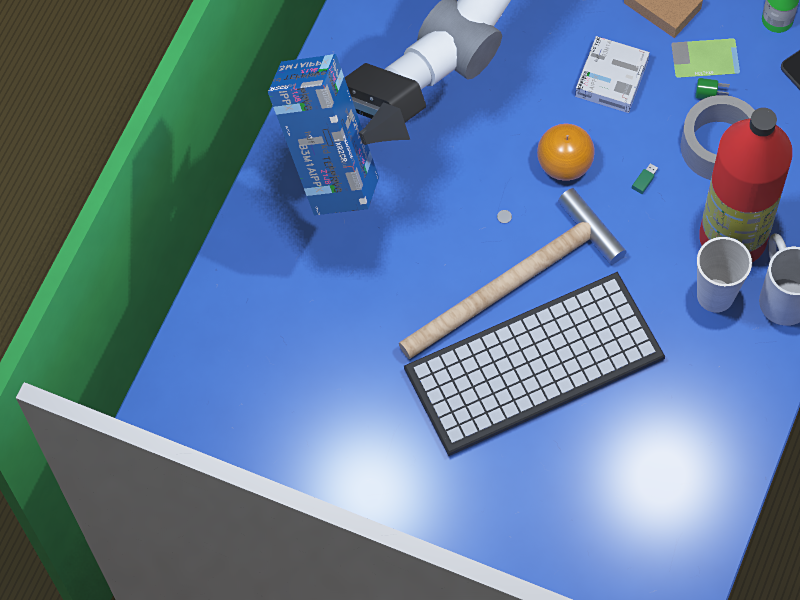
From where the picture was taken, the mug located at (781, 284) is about 2.81 metres away.
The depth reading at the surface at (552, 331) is 2.77 metres.
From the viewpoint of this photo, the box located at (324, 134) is 2.62 metres away.
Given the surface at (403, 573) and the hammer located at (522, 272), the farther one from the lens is the hammer located at (522, 272).
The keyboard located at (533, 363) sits 2.76 metres from the camera.
